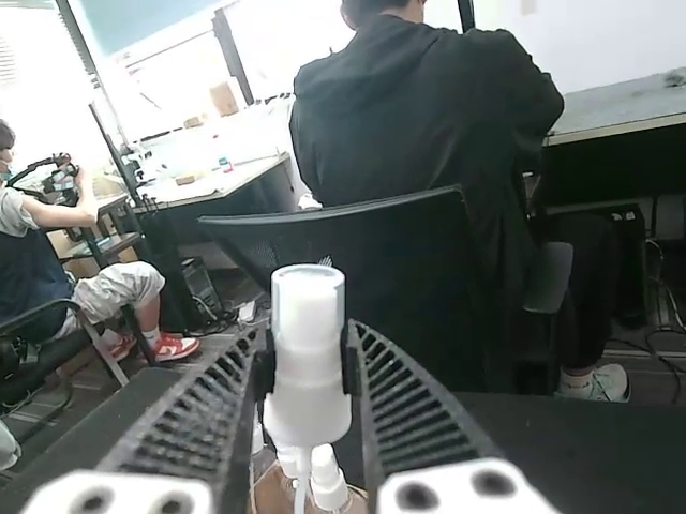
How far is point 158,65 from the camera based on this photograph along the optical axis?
246.7 centimetres

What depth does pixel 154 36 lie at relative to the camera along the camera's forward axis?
2402mm

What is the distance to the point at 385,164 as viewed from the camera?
2.453 ft

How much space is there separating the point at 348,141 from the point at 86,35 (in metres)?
2.439

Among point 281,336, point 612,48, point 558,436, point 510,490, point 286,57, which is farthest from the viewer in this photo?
point 286,57

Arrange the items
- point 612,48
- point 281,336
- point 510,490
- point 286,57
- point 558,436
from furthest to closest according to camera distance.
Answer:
point 286,57
point 612,48
point 558,436
point 281,336
point 510,490

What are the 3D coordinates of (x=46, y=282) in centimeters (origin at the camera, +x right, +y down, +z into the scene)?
(-96.4, 9.5, 162.0)

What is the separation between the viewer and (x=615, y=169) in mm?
1411

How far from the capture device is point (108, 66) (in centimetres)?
258.9

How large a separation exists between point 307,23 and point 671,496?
206.2 cm

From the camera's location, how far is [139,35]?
243.1 centimetres

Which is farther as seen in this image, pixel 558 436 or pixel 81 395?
pixel 81 395

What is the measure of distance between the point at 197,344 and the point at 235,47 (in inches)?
53.37

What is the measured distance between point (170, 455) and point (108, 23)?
9.476ft

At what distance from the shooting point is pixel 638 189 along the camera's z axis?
4.674 feet

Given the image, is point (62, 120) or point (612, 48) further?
point (62, 120)

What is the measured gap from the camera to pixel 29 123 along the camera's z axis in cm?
242.3

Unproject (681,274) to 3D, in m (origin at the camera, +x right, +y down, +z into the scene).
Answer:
(1.089, 0.066, 1.523)

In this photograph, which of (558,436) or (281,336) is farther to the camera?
(558,436)

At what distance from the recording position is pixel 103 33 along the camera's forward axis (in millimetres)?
2514

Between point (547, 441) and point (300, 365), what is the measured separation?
36.8 centimetres

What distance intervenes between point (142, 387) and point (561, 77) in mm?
1617

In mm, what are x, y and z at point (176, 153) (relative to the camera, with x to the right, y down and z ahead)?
(-830, -523, 2529)
